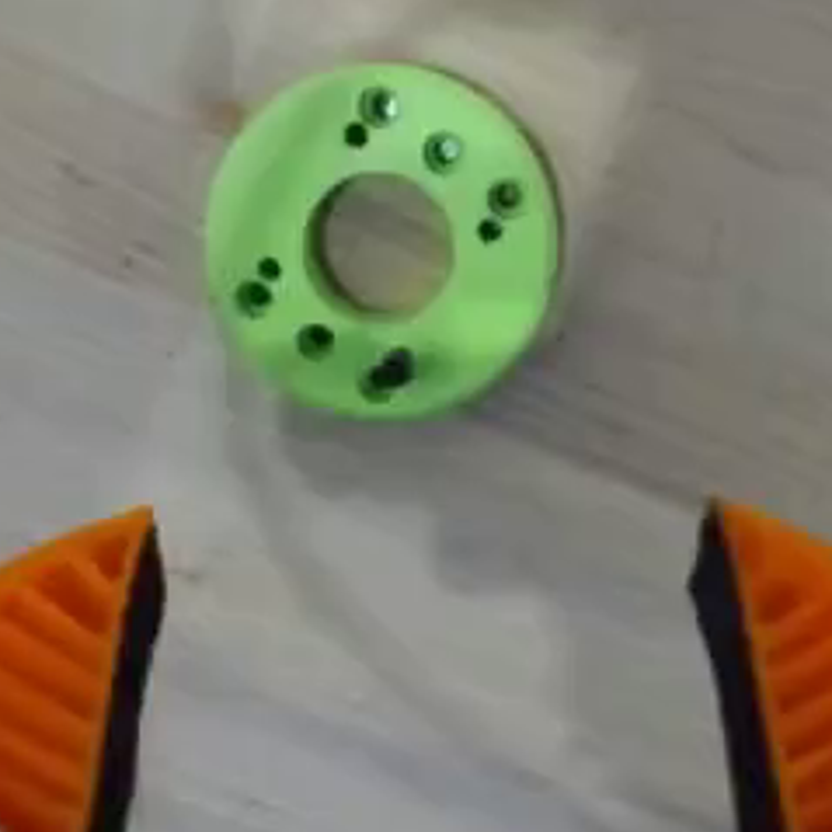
Can I get the width of the bright green disc?
Answer:
8.8 cm
